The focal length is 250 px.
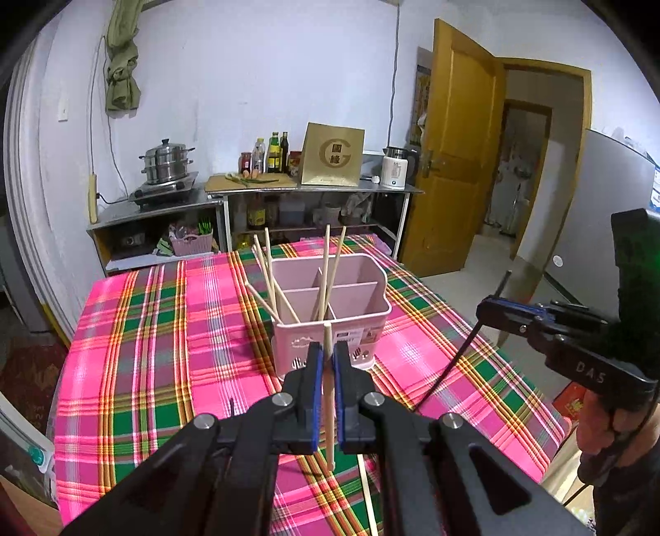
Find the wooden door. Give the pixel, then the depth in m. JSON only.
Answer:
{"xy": [458, 165], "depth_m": 1.449}

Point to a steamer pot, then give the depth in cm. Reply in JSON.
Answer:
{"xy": [167, 161], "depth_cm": 95.2}

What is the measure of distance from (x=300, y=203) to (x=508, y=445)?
5.065 ft

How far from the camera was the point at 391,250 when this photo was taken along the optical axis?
5.252 feet

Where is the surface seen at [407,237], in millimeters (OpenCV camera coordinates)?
(544, -305, 1620)

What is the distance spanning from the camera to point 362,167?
1437 mm

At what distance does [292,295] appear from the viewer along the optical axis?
0.31 metres

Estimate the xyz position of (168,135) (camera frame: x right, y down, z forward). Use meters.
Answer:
(-0.933, -0.874, 1.098)

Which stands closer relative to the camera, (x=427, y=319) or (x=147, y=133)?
(x=427, y=319)

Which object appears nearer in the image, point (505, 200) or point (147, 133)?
point (147, 133)

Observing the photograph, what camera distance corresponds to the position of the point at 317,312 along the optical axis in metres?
0.33

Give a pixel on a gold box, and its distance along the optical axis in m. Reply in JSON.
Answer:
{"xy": [333, 155], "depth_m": 1.111}

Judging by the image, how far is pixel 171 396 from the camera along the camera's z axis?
278 millimetres

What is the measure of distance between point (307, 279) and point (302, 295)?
0.158 ft

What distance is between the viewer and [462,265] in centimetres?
211.4

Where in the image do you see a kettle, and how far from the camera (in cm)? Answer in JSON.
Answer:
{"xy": [395, 173], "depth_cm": 126.6}

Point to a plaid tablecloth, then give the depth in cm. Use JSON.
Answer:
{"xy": [157, 330], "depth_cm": 37.2}

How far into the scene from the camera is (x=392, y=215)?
1573mm

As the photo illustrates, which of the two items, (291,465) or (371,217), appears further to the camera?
(371,217)

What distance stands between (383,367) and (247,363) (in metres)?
0.20

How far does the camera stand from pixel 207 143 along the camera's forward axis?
4.019ft

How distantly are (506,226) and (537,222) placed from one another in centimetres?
131.0
